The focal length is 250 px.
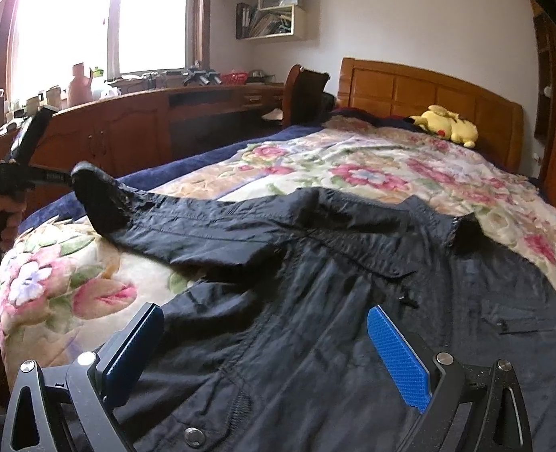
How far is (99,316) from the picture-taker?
15.5 centimetres

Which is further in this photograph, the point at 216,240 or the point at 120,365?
the point at 216,240

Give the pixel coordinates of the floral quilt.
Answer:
(368, 171)

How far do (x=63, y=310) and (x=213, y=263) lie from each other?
147 millimetres

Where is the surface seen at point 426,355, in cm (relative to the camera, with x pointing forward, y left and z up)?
(6.4, -5.0, -4.2)

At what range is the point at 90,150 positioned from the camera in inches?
31.49

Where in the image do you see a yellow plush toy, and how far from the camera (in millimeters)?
(447, 122), 1148 millimeters

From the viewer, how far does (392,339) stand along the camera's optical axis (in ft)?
0.266

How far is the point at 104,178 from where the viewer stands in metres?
0.245

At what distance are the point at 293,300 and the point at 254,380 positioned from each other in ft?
0.250

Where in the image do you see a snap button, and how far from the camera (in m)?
[192, 432], 0.093 m

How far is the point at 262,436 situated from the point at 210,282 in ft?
0.434

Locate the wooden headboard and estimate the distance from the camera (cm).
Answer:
(428, 90), 126.8 cm

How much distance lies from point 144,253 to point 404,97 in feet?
5.675

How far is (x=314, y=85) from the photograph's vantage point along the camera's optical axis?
1.111m

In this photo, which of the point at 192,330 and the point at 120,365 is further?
the point at 192,330

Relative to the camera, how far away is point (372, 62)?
4.474 ft

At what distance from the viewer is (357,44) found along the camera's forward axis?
1.396 metres

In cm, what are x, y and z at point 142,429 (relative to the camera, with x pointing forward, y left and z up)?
(8.9, 7.4, -11.3)

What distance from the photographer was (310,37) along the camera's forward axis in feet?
5.061

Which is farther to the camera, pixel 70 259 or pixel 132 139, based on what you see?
pixel 132 139
